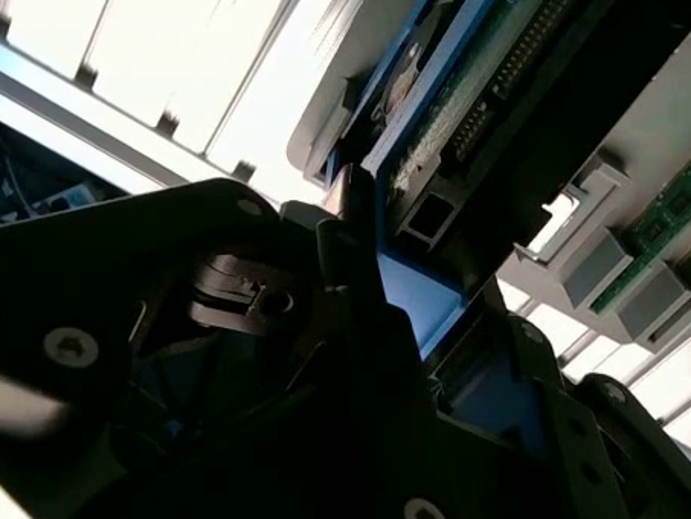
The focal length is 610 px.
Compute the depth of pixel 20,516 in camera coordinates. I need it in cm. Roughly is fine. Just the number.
6
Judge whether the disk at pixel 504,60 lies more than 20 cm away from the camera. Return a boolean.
false
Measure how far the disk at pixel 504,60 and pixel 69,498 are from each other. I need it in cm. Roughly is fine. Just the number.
10
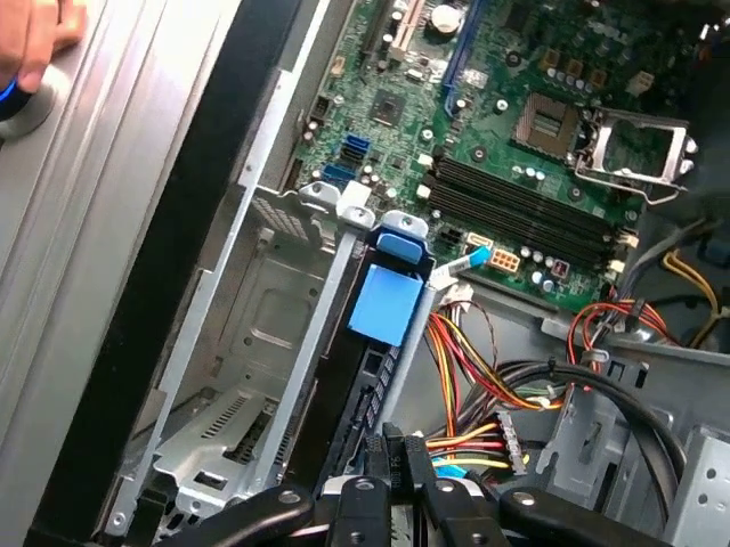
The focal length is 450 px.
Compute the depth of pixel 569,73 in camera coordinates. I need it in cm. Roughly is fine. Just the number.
32
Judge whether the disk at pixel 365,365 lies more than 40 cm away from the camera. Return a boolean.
false
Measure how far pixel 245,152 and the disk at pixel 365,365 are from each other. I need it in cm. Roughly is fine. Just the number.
9
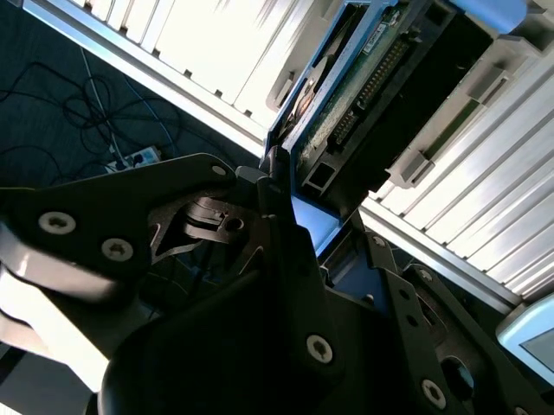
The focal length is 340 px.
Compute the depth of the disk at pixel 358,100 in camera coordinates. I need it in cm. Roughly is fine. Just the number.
12
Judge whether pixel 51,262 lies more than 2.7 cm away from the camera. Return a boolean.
true
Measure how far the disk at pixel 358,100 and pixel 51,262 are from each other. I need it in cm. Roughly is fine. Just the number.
10
